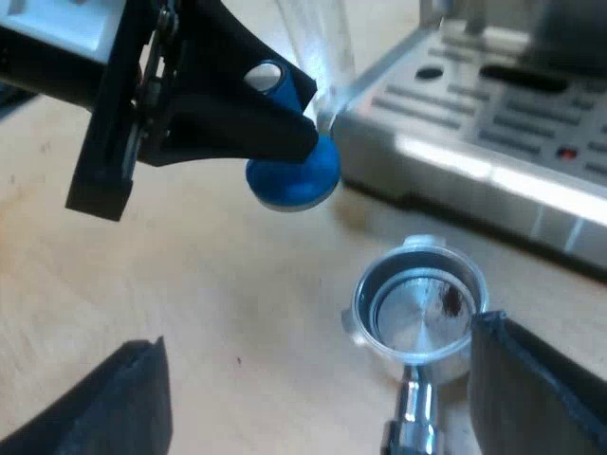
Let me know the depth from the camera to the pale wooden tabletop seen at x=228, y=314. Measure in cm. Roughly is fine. 36 cm
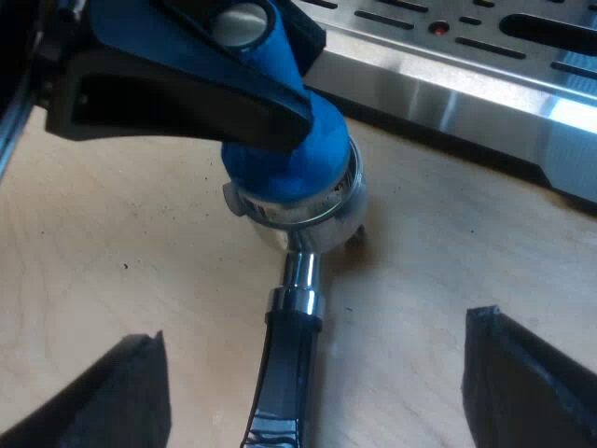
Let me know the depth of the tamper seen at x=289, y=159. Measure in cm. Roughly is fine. 21 cm
